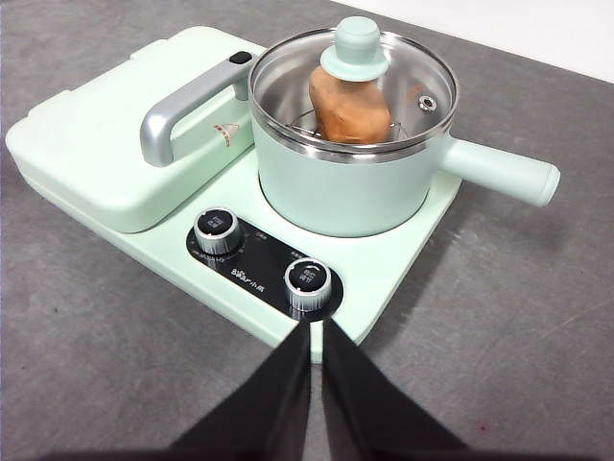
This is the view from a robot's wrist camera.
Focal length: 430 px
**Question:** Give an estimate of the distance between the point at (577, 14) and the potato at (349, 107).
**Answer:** Approximately 46.1 cm.

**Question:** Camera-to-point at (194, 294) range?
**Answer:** Approximately 33.5 cm.

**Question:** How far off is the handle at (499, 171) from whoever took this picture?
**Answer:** Approximately 31.5 cm.

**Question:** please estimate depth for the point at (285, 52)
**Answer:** Approximately 35.2 cm.

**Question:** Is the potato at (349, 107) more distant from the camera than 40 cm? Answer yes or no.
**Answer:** No.

